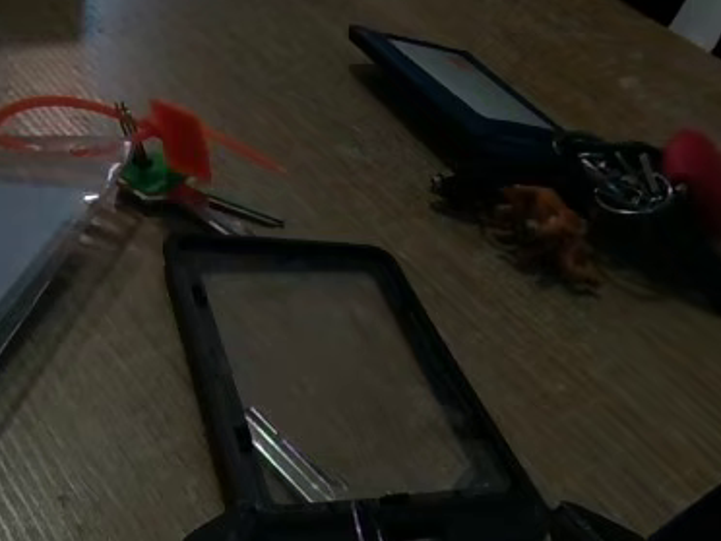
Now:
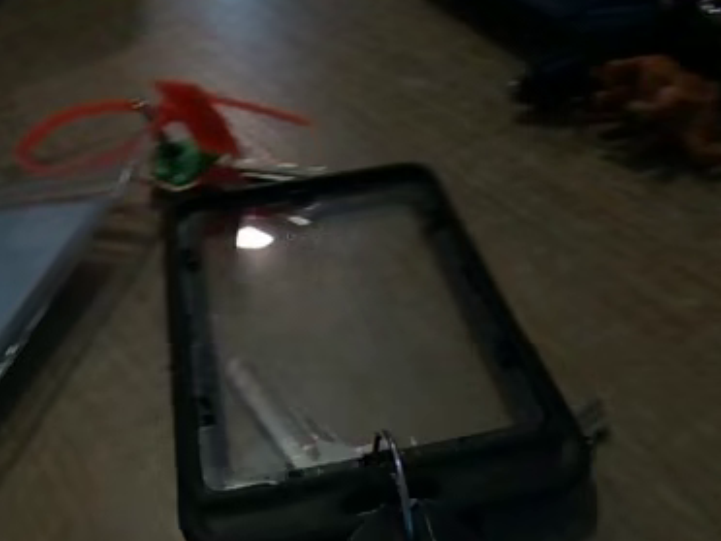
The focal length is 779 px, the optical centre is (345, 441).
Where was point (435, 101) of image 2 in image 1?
[367, 174]
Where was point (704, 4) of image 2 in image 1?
[582, 158]
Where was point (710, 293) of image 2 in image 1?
[573, 382]
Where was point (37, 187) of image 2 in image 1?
[10, 163]
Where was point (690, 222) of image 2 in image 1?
[560, 324]
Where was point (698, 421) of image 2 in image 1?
[565, 477]
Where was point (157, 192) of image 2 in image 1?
[128, 197]
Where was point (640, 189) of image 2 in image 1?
[525, 289]
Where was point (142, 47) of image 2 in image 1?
[97, 46]
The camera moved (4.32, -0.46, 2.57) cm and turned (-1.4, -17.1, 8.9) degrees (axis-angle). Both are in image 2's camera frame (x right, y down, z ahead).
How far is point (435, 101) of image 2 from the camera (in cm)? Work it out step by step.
In image 1: (367, 174)
Lens distortion: small
Corrected for the turn = (367, 174) rotated by (1.4, 17.1, -8.9) degrees = (562, 120)
Parallax in x = 562 - 435 = 127 px
Pixels from centre = 562 - 345 = 217 px
Depth = (focal length * move right - pixels from centre * move ahead) / parallax = (779 * 4.32 - 217 * 2.57) / 127 = (3365.28 - 557.69) / 127 = 2807.59 / 127 = 22.1 cm
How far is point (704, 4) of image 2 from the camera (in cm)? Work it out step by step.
In image 1: (582, 158)
Lens distortion: too large to triangulate
Estimated depth ≈ 19.8 cm
